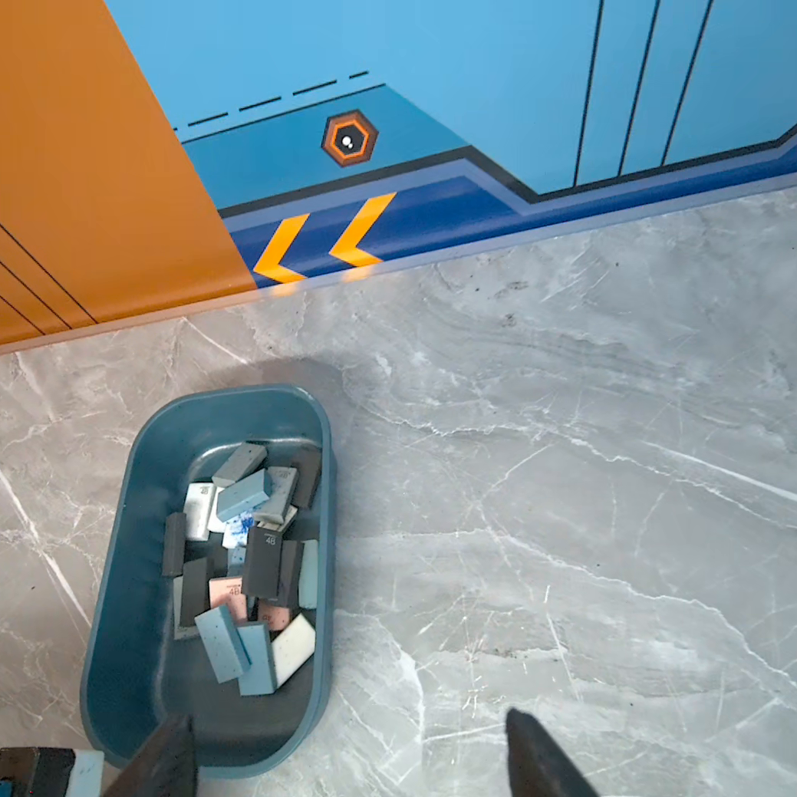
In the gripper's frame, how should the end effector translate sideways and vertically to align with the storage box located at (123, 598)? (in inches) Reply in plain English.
To center the storage box located at (123, 598) on the tool axis, the gripper moves 6.6in left and 6.7in down.
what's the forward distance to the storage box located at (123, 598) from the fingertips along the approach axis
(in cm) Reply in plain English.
The storage box located at (123, 598) lies ahead of the gripper tips, along the gripper axis, by 22.6cm.
